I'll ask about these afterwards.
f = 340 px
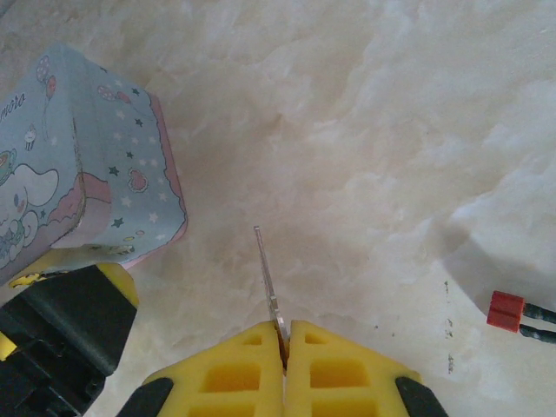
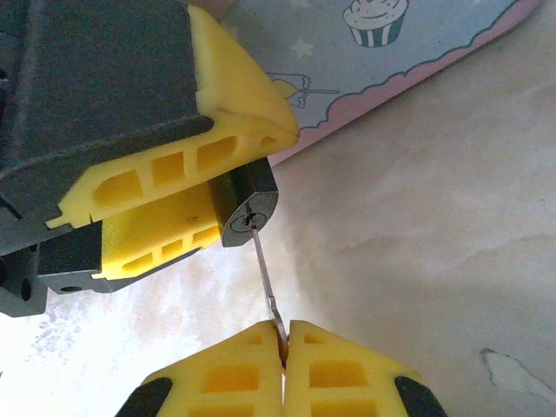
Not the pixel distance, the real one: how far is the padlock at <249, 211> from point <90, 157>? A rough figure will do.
~46 millimeters

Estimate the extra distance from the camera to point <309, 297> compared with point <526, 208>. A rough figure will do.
~40 millimeters

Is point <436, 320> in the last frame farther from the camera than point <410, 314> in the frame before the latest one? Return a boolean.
false

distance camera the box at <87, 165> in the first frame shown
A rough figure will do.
~176 millimeters

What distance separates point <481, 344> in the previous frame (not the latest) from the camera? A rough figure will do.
~140 millimeters

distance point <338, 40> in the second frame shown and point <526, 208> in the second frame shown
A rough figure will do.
~67 millimeters

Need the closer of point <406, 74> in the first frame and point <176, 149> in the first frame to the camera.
point <406, 74> in the first frame

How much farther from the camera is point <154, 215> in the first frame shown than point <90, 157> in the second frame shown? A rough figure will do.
143 millimeters

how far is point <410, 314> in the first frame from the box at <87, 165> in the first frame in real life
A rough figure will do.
~176 millimeters

